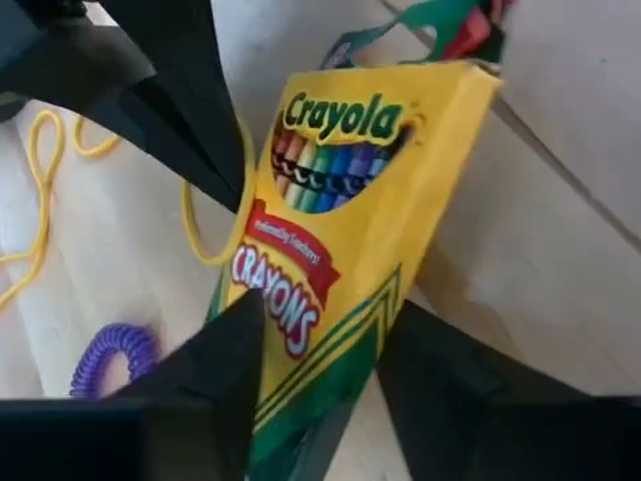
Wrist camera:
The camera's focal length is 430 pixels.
Depth to the point at (255,223), please.
A) 11 cm
B) 27 cm
C) 41 cm
D) 17 cm
A) 11 cm

Which is at a greater distance from the camera, the point at (88,146) or the point at (425,114)?
A) the point at (88,146)
B) the point at (425,114)
A) the point at (88,146)

Range to the point at (566,291)?
A) 10 cm
B) 39 cm
C) 20 cm
A) 10 cm

Next: the point at (537,226) or the point at (466,420), which is closer to the camera?
A) the point at (466,420)
B) the point at (537,226)
A) the point at (466,420)

How much distance lies between the point at (88,146) and the point at (255,223), point to point?
A) 27 cm
B) 6 cm
C) 13 cm
C) 13 cm

Work out how far the point at (566,291) is from the point at (466,420).
A) 5 cm
B) 22 cm
C) 11 cm
A) 5 cm

How far does the point at (358,237) lie from the point of view of this shot?
A) 8 cm
B) 13 cm
A) 8 cm

How far apart are the point at (537,226) and the point at (358,237) in real space, point to point?
A) 2 cm
B) 3 cm
C) 1 cm
D) 5 cm
D) 5 cm

